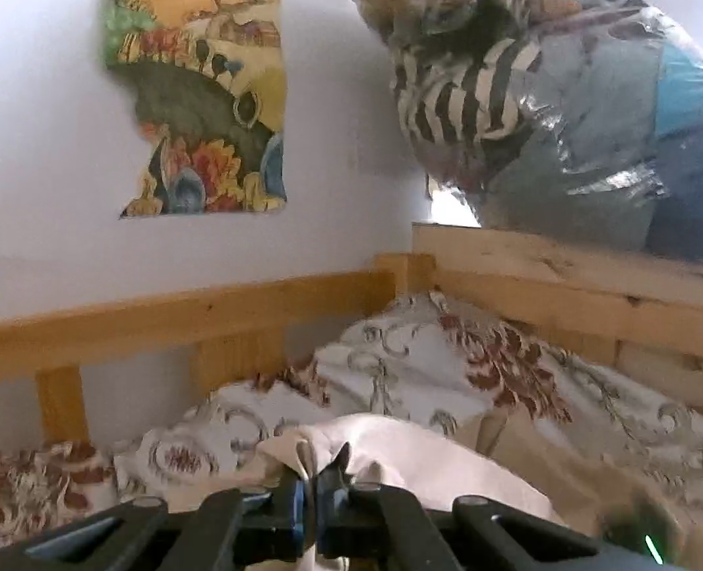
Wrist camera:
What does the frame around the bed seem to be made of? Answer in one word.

Wood

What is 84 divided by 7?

84 divided by 7 is 12.

Is the floral sheet at <490, 366> set back farther from the camera than the wooden bed rail at <107, 333>? (yes/no)

yes

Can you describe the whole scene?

A bed with a pale, brown-patterned cover stands in the corner of a room, with a plain cream cloth in front held by a dark gripper. A colourful picture with ragged edges hangs on the white wall. A big, stuffed clear bag sits at the upper right.

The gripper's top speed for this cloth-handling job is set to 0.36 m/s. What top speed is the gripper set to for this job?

The gripper's top speed is set to 0.36 m/s.

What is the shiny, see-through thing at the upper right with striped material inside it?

A clear plastic bag

